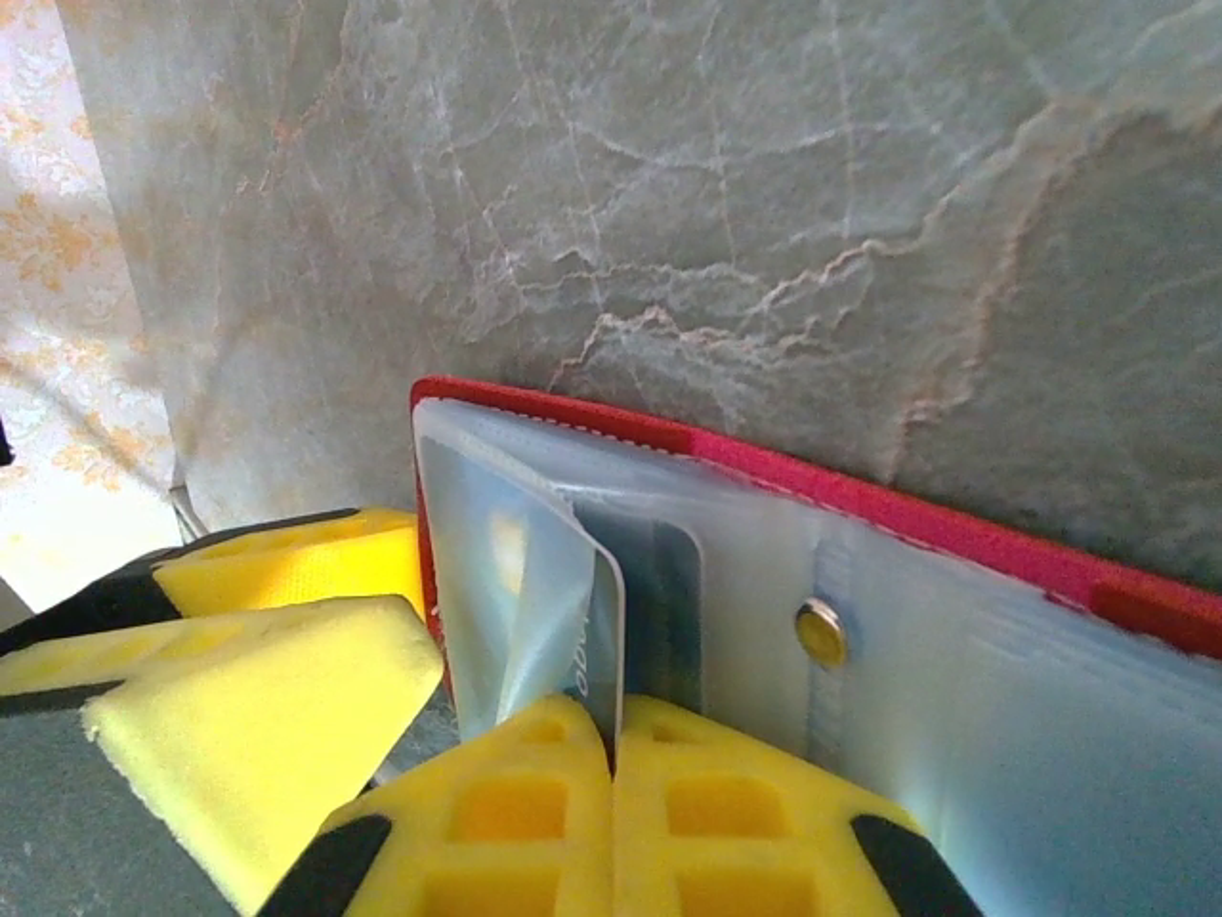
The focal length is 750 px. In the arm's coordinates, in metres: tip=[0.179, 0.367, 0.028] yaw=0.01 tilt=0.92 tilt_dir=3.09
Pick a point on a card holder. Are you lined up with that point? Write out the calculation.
Card holder: at (917, 516)
Spot straight below the gripper: (690, 694)
Offset right in the image: about 0.028 m
Offset up in the image: about 0.039 m
Image right, in the arm's axes = (cos(yaw), sin(yaw)) = (cos(0.01), sin(0.01)) = (1.000, 0.010)
Image up, in the arm's axes = (-sin(yaw), cos(yaw)) = (-0.010, 1.000)
Move = offset right * image right + offset up * image up = 0.028 * (1.000, 0.010) + 0.039 * (-0.010, 1.000) = (0.028, 0.039) m
Target = tip + move = (0.179, 0.367) + (0.028, 0.039) = (0.207, 0.406) m
Length of the move = sqrt(0.028^2 + 0.039^2) = 0.048 m
Lined up (within 0.02 m)? 0.048 >= 0.02, so no
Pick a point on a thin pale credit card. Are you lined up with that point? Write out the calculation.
Thin pale credit card: at (600, 631)
Spot straight below the gripper: (690, 694)
Offset right in the image: about 0.000 m
Offset up in the image: about 0.016 m
Image right, in the arm's axes = (cos(yaw), sin(yaw)) = (cos(0.01), sin(0.01)) = (1.000, 0.010)
Image up, in the arm's axes = (-sin(yaw), cos(yaw)) = (-0.010, 1.000)
Move = offset right * image right + offset up * image up = 0.000 * (1.000, 0.010) + 0.016 * (-0.010, 1.000) = (0.000, 0.016) m
Target = tip + move = (0.179, 0.367) + (0.000, 0.016) = (0.179, 0.383) m
Length of the move = sqrt(0.000^2 + 0.016^2) = 0.016 m
Lined up (within 0.02 m)? 0.016 < 0.02, so yes
